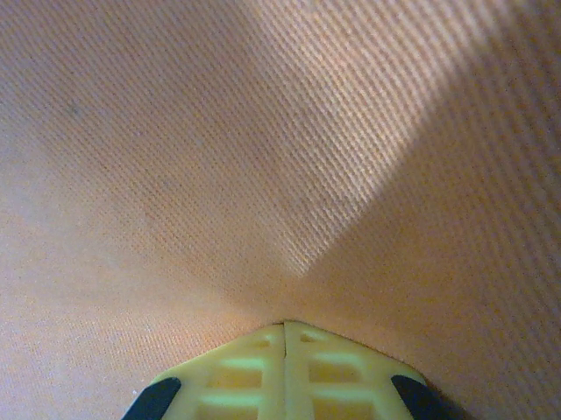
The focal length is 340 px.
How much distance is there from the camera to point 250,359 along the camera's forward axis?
72 millimetres

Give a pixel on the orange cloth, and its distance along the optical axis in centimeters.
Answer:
(264,157), 6.9 centimeters

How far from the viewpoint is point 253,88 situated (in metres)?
0.064

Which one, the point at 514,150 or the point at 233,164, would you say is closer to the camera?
the point at 514,150

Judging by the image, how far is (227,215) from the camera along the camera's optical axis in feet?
0.255

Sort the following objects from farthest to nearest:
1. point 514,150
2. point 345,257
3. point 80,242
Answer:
1. point 80,242
2. point 345,257
3. point 514,150

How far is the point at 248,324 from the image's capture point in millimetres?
92

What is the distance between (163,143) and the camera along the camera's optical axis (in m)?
0.075

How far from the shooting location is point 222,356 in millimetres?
72

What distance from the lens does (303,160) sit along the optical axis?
0.215ft

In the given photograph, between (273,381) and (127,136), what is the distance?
2.34 inches

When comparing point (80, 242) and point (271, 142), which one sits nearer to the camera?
point (271, 142)

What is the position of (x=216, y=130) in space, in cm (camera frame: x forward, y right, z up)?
(7.0, -1.3, 1.6)

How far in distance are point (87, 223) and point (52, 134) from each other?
0.024 m

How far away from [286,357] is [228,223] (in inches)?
1.24

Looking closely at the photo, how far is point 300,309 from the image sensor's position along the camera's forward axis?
0.084 m

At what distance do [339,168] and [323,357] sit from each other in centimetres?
4.0

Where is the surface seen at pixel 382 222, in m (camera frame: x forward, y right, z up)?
(0.066, 0.019, -0.002)
